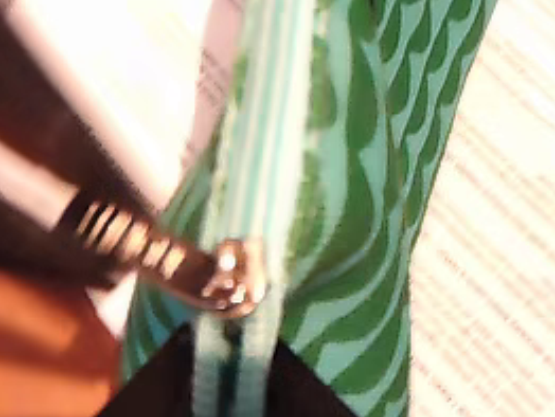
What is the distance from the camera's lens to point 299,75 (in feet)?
0.404

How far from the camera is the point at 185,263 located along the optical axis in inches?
4.29

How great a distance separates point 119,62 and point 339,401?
214 mm

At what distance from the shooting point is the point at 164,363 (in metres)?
0.115

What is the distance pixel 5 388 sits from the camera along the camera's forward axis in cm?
25.9

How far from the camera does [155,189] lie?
286 millimetres

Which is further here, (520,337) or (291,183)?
(520,337)

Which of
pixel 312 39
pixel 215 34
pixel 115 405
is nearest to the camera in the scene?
pixel 115 405

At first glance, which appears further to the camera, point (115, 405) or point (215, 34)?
point (215, 34)

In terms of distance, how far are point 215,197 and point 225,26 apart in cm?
20.6

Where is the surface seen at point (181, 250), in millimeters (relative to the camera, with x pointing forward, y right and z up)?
(110, -11, -5)

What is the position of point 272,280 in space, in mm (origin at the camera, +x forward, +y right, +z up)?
(110, -1, -8)

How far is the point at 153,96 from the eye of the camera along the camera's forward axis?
0.299 meters

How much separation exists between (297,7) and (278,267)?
3.6 cm

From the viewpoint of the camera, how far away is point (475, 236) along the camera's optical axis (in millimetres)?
293

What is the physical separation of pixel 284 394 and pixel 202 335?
0.44 inches

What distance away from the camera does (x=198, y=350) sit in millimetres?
108

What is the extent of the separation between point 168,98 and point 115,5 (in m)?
0.039

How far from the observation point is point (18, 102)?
0.128 metres

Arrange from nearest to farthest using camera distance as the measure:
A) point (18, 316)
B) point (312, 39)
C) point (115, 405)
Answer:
point (115, 405), point (312, 39), point (18, 316)

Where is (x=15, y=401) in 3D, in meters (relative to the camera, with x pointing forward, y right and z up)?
(0.258, -0.071, -0.052)
